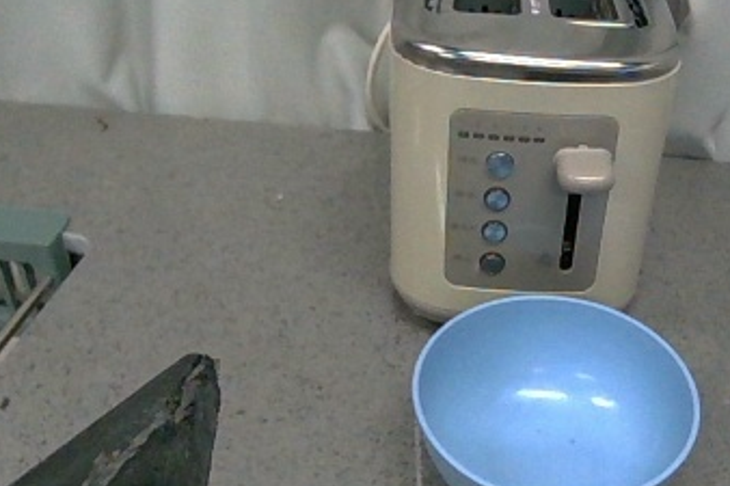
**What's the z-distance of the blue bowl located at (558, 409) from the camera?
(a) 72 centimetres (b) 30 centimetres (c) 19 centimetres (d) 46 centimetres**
(d)

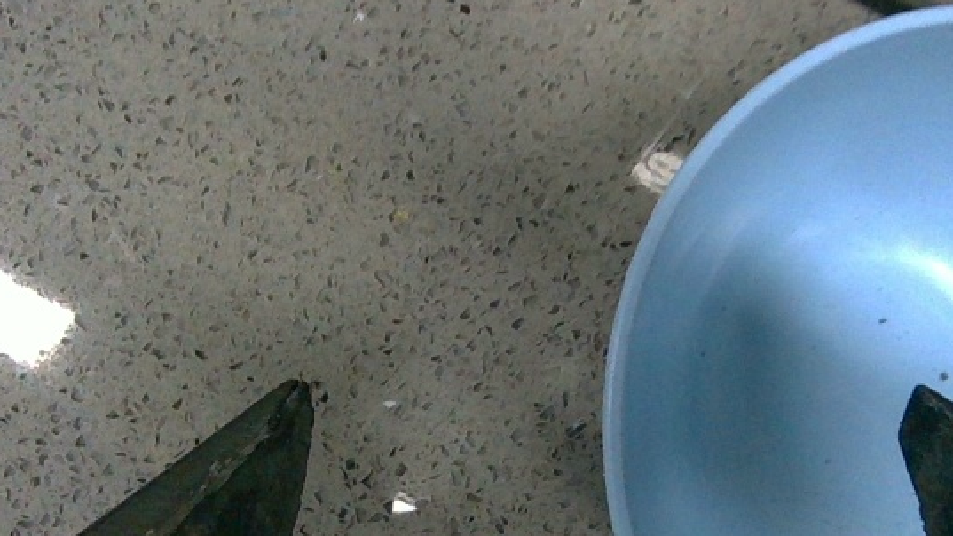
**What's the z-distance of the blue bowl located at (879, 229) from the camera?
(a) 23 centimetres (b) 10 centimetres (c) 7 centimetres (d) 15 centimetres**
(d)

